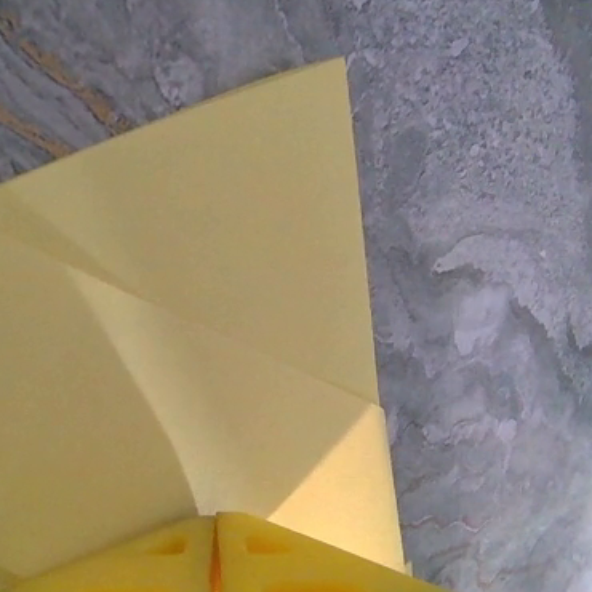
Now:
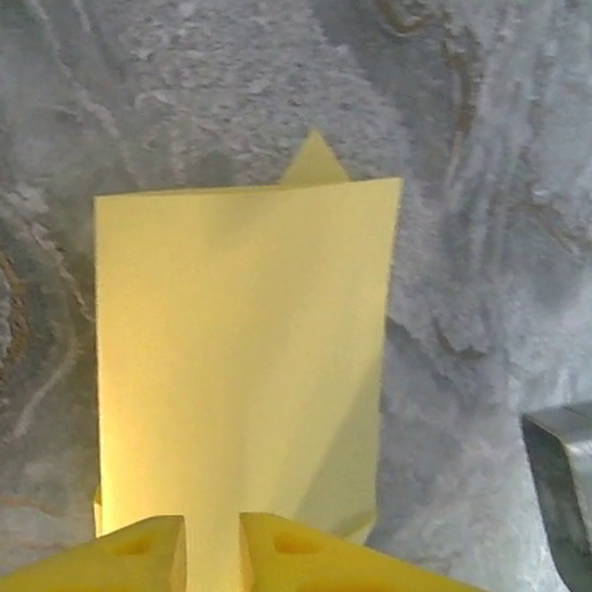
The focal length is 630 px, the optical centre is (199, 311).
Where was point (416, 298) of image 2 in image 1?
[557, 293]
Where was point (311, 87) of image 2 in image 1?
[503, 50]
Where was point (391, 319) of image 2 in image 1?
[535, 318]
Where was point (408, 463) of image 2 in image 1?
[528, 470]
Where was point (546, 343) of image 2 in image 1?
out of view
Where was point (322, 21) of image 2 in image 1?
out of view
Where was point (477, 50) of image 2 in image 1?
out of view
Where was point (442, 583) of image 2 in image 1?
on the gripper
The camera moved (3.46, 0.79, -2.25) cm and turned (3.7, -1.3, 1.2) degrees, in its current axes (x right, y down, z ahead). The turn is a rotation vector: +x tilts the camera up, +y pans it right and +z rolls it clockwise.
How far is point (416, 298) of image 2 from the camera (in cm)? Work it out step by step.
In image 1: (557, 293)
Lens distortion: small
Corrected for the turn = (557, 293) rotated by (-3.7, 1.3, -1.2) degrees = (576, 326)
Shift in x = 576 - 416 = 160 px
Pixels from centre = 576 - 199 = 377 px
Depth = (focal length · move right - pixels from centre · move ahead) / shift = (630 · 3.46 - 377 · (-2.25)) / 160 = (2179.8 - (-848.25)) / 160 = 3028.05 / 160 = 18.9 cm
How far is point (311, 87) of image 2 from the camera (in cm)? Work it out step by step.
In image 1: (503, 50)
Lens distortion: small
Corrected for the turn = (503, 50) rotated by (-3.7, 1.3, -1.2) degrees = (508, 88)
Shift in x = 508 - 311 = 197 px
Pixels from centre = 508 - 199 = 309 px
Depth = (focal length · move right - pixels from centre · move ahead) / shift = (630 · 3.46 - 309 · (-2.25)) / 197 = (2179.8 - (-695.25)) / 197 = 2875.05 / 197 = 14.6 cm
